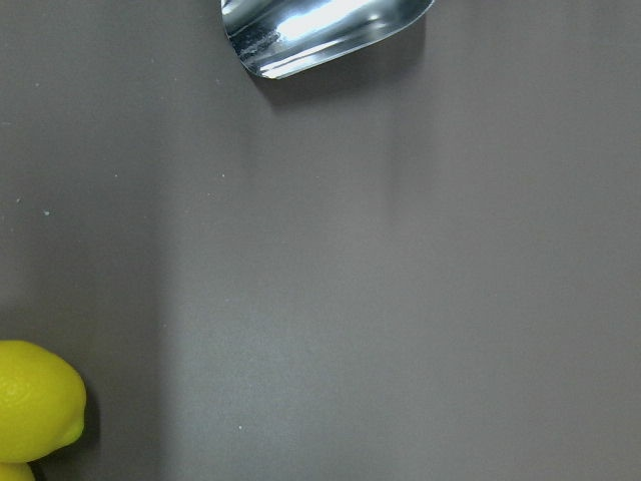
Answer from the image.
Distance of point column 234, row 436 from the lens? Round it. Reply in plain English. Point column 234, row 436 sits about 0.34 metres away.
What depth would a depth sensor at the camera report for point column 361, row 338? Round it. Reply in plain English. 0.34 metres or so.
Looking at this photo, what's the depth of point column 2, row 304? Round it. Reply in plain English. 0.31 metres or so.
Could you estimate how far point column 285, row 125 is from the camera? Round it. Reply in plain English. Its depth is about 0.32 metres.
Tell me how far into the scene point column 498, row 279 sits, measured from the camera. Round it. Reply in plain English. That's 0.35 metres.
